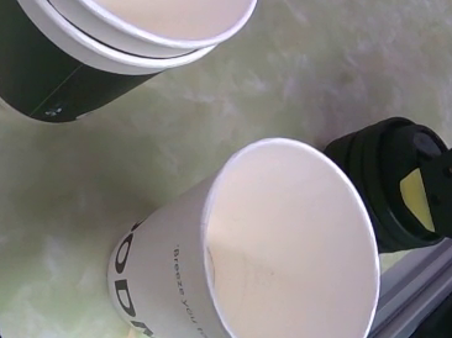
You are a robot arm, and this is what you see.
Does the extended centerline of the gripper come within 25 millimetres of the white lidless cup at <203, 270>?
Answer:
no
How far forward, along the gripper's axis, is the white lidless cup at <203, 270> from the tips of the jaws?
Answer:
0.05 metres
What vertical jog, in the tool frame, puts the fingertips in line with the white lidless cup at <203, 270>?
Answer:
down: 0.04 metres
